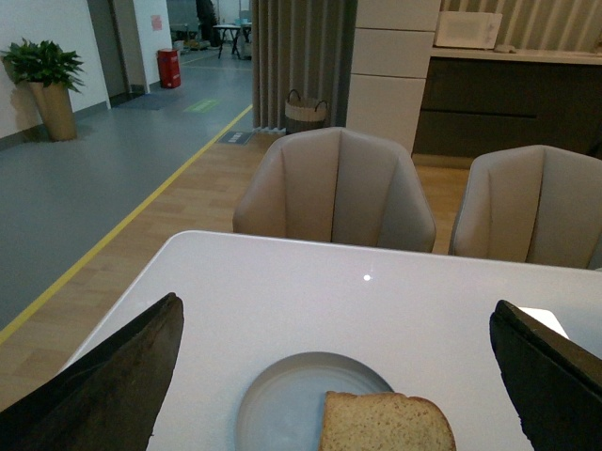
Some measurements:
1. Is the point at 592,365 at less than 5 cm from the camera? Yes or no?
no
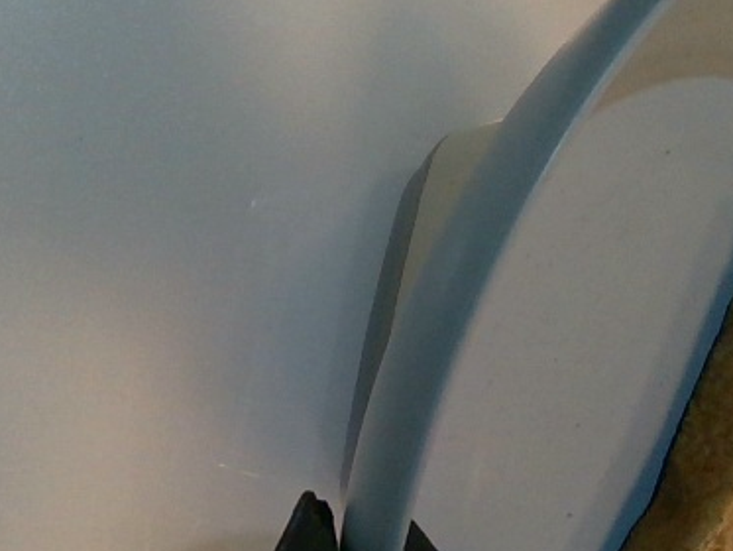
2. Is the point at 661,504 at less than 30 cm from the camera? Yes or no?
yes
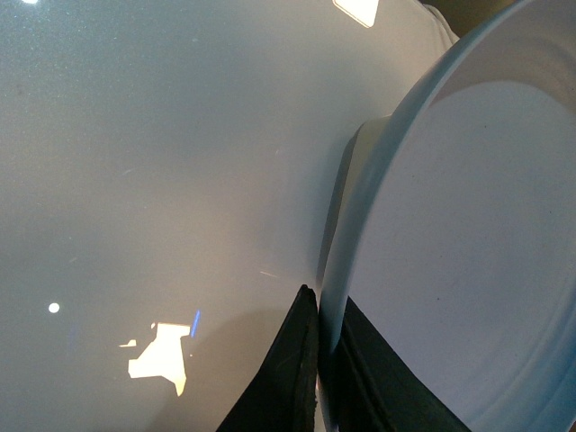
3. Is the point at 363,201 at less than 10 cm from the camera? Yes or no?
yes
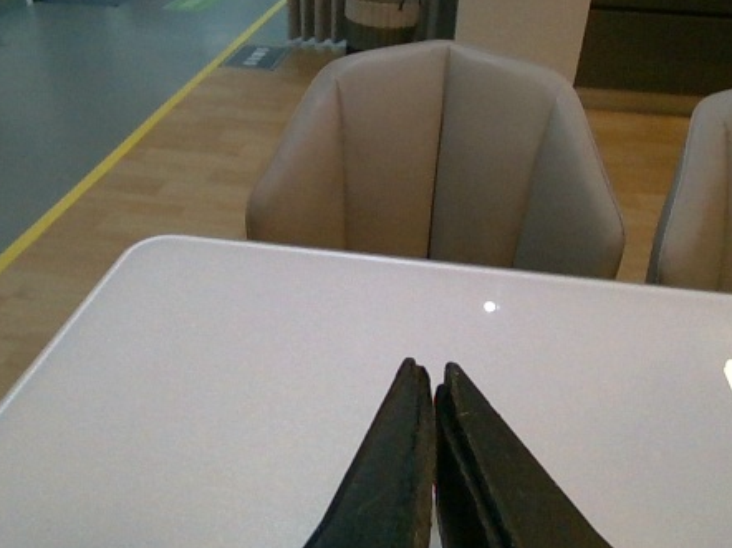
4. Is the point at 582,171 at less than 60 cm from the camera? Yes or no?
no
